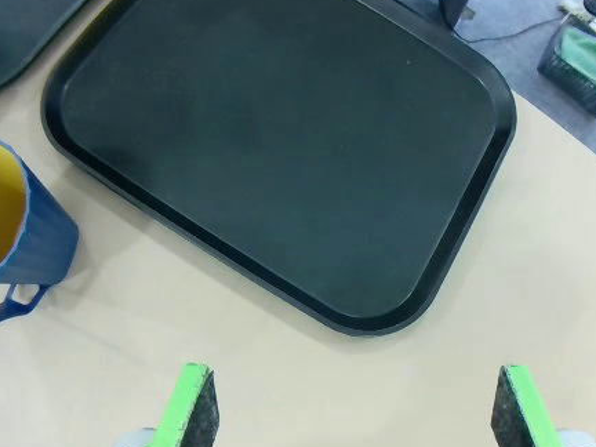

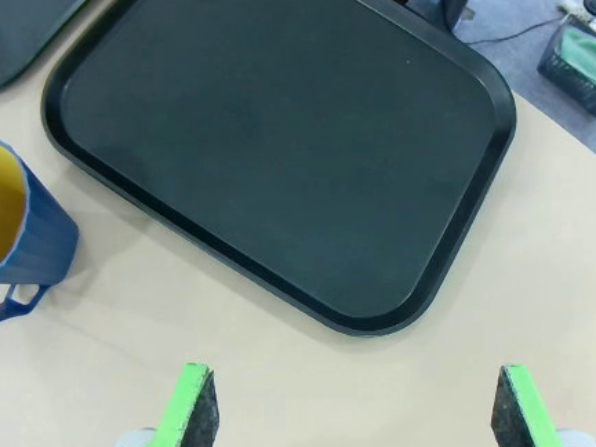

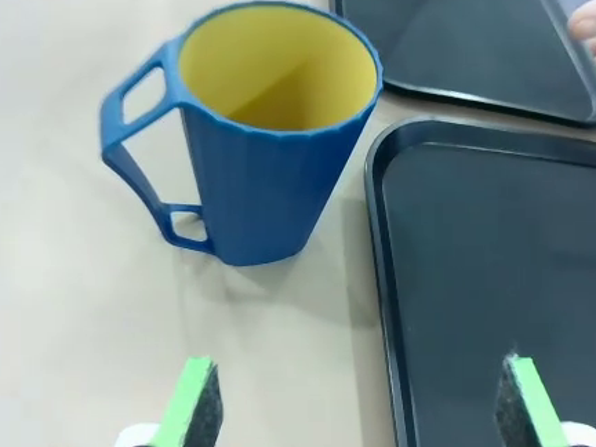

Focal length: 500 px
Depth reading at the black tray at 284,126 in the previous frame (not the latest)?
378 millimetres.

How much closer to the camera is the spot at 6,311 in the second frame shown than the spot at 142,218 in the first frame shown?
63 millimetres.

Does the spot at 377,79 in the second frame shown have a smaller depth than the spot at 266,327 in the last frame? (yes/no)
No.

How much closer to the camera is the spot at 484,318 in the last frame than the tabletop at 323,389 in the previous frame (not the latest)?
82 millimetres.

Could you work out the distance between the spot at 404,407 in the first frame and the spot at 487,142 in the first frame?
227 millimetres.

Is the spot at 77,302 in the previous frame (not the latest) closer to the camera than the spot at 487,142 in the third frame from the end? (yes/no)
Yes.

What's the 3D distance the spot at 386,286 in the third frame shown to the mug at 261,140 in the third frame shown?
125 millimetres.

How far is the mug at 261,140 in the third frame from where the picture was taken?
159 millimetres.

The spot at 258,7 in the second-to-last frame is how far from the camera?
397 millimetres.

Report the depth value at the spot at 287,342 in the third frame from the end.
349 millimetres.

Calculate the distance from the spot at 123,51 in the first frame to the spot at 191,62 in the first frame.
59 millimetres.

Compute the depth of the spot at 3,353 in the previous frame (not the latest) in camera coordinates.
323 millimetres.

